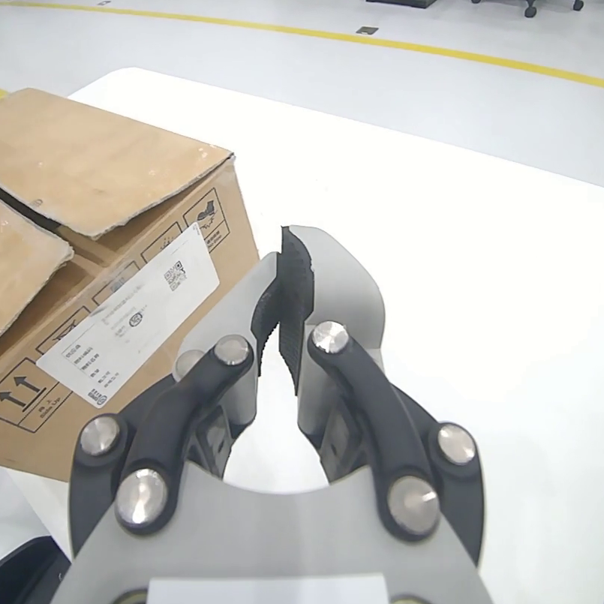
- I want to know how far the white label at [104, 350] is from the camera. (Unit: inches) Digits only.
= 9.2
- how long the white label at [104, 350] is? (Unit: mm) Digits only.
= 127
